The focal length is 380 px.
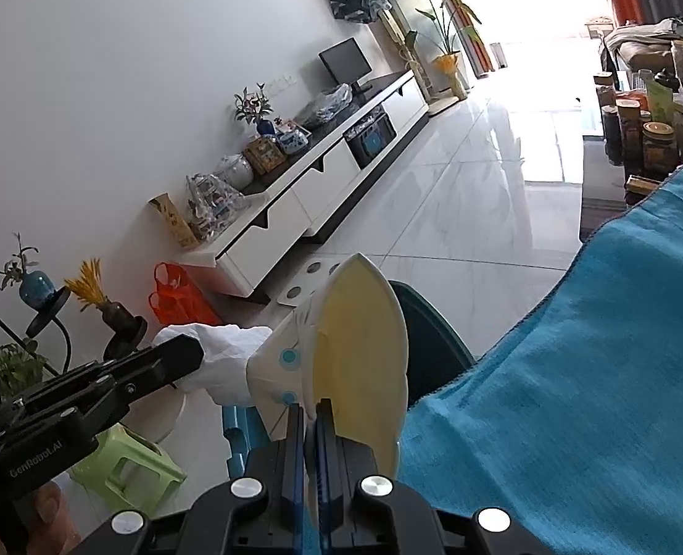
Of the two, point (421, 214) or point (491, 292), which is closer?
point (491, 292)

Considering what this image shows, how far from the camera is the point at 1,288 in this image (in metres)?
0.936

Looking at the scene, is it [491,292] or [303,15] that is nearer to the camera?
[491,292]

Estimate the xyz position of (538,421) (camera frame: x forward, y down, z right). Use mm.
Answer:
(143, 60, 89)

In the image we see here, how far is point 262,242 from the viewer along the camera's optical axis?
1.658 metres

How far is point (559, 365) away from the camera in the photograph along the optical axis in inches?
6.19

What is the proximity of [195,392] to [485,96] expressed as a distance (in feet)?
9.515

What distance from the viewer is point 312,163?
1.842 metres

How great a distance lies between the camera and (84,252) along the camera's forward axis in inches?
53.59

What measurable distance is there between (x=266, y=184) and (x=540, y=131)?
159.9 cm

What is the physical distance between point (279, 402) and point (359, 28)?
3222 mm

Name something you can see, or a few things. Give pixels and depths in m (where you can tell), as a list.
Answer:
- paper cup (358, 363): 0.117 m
- teal bin (432, 351): 0.301 m
- tissue (229, 357): 0.186 m
- tablecloth (642, 388)

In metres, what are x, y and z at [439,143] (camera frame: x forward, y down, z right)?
(2.277, -0.865, 0.635)

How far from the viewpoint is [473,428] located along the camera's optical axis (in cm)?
15.4

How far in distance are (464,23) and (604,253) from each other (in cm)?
348.7

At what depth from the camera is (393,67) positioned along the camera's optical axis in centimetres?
279.3

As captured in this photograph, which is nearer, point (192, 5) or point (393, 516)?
point (393, 516)

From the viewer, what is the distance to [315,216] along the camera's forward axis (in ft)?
6.135
